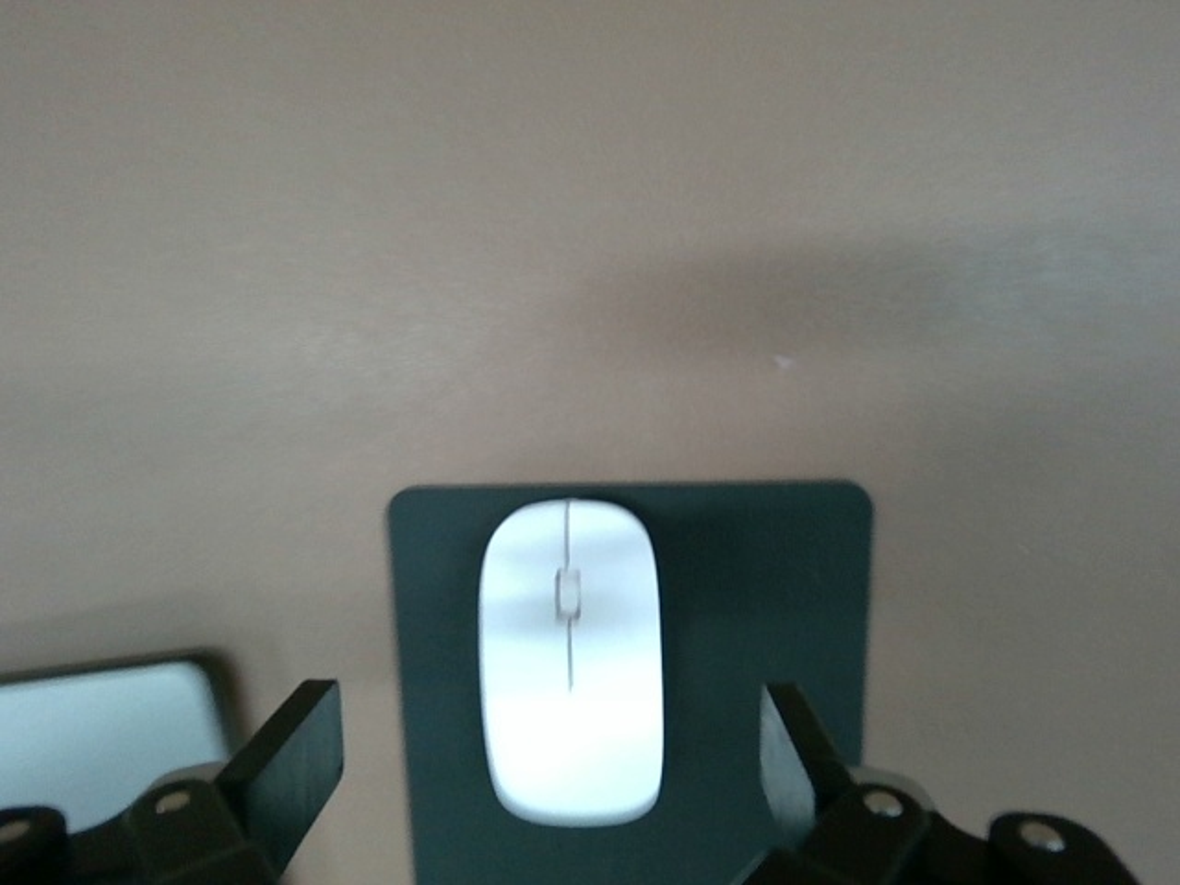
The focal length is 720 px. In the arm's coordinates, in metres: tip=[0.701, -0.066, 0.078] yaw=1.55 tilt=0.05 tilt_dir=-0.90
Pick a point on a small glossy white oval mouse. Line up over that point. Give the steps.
Small glossy white oval mouse: pixel (568, 683)
Where the gripper would land: (572, 620)
Error right in the image ≈ -0.002 m
Error up in the image ≈ -0.022 m
Image right, in the arm's axes = (cos(yaw), sin(yaw)) = (cos(1.55), sin(1.55)) = (0.021, 1.000)
Image up, in the arm's axes = (-sin(yaw), cos(yaw)) = (-1.000, 0.021)
Move = error right · image right + error up · image up = -0.002 · (0.021, 1.000) + (-0.022) · (-1.000, 0.021) = (0.022, -0.002) m
Target = tip + move = (0.701, -0.066) + (0.022, -0.002) = (0.723, -0.068) m
Distance to move = √(0.022² + (-0.002)²) = 0.022 m
Lined up to begin with (within 0.02 m)? 0.022 ≥ 0.02, so no
